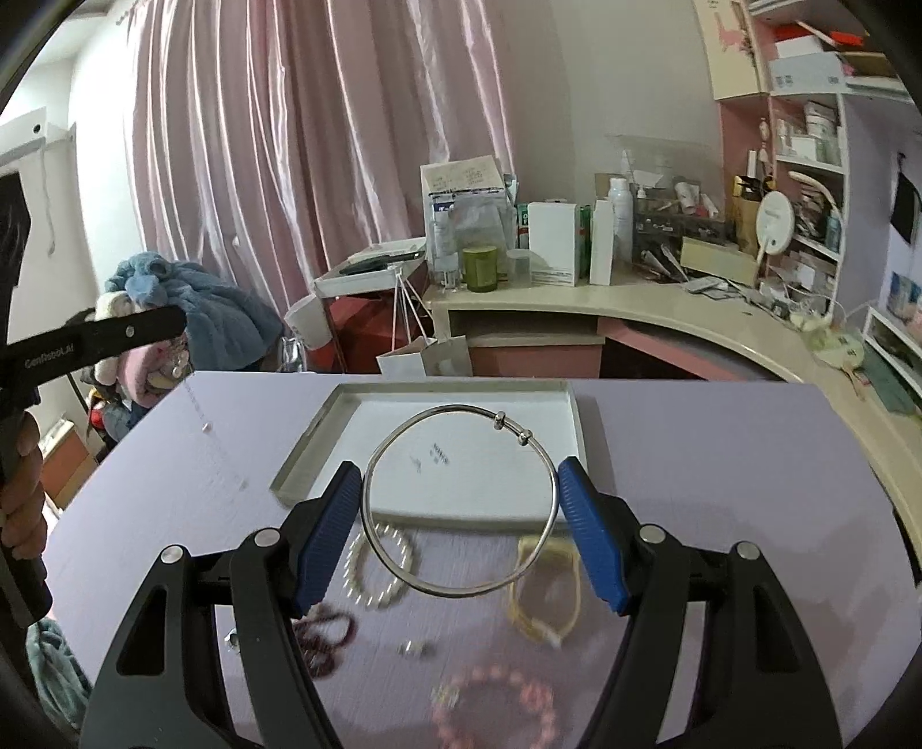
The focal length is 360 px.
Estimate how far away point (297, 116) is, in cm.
80.0
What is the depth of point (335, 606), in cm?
22.4
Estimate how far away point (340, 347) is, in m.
0.83
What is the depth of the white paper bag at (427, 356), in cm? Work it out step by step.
Actual span ≈ 20.0 cm
Endpoints: (377, 360), (468, 354)
Span in the image = √((468 - 377)² + (360 - 354)²) = 91 px
Distance = focal length · actual span / span in the image = 360 · 20.0 / 91 = 79.1 cm
